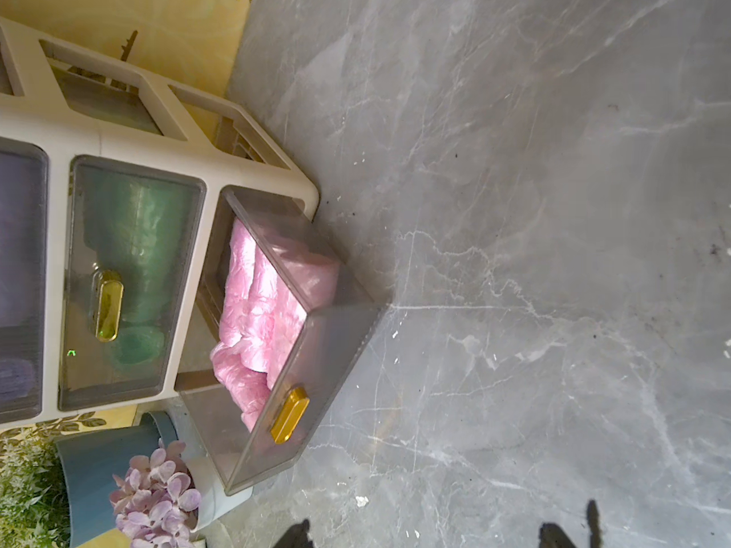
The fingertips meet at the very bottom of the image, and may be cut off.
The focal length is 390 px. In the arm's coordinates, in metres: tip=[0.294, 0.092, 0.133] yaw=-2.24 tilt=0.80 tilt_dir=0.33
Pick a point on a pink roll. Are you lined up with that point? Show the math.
Pink roll: at (234, 284)
Spot straight below the gripper: (588, 422)
Offset right in the image ≈ -0.258 m
Offset up in the image ≈ 0.065 m
Image right, in the arm's axes = (cos(yaw), sin(yaw)) = (cos(-2.24), sin(-2.24)) = (-0.620, -0.784)
Image up, in the arm's axes = (-sin(yaw), cos(yaw)) = (0.784, -0.620)
Move = offset right × image right + offset up × image up = -0.258 × (-0.620, -0.784) + 0.065 × (0.784, -0.620) = (0.211, 0.162) m
Target = tip + move = (0.294, 0.092) + (0.211, 0.162) = (0.505, 0.254) m
Length of the move = √(0.211² + 0.162²) = 0.266 m
Lined up (within 0.02 m)? 0.266 ≥ 0.02, so no
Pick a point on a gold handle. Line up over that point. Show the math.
Gold handle: at (295, 403)
Spot straight below the gripper: (588, 422)
Offset right in the image ≈ -0.168 m
Offset up in the image ≈ -0.010 m (measured in the arm's xy plane; from this camera angle, the point appears above the landing spot)
Image right, in the arm's axes = (cos(yaw), sin(yaw)) = (cos(-2.24), sin(-2.24)) = (-0.620, -0.784)
Image up, in the arm's axes = (-sin(yaw), cos(yaw)) = (0.784, -0.620)
Move = offset right × image right + offset up × image up = -0.168 × (-0.620, -0.784) + (-0.010) × (0.784, -0.620) = (0.096, 0.138) m
Target = tip + move = (0.294, 0.092) + (0.096, 0.138) = (0.390, 0.230) m
Length of the move = √(0.096² + 0.138²) = 0.168 m
Lined up already (within 0.02 m)? 0.168 ≥ 0.02, so no
